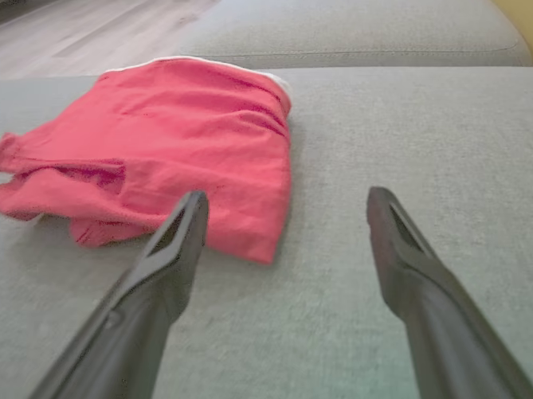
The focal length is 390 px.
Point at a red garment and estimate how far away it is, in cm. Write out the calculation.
Position in the image: (173, 131)
Edges: (2, 138), (289, 166)
Size in the image = sqrt((289 - 2)^2 + (166 - 138)^2) = 288 px
Actual size ≈ 15.8 cm
Distance = focal length * actual size / size in the image = 390 * 15.8 / 288 = 21.4 cm
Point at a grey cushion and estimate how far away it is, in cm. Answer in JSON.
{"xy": [361, 1], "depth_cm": 63.6}
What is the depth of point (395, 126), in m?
0.287
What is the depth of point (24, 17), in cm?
239.4
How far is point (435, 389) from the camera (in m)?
0.064
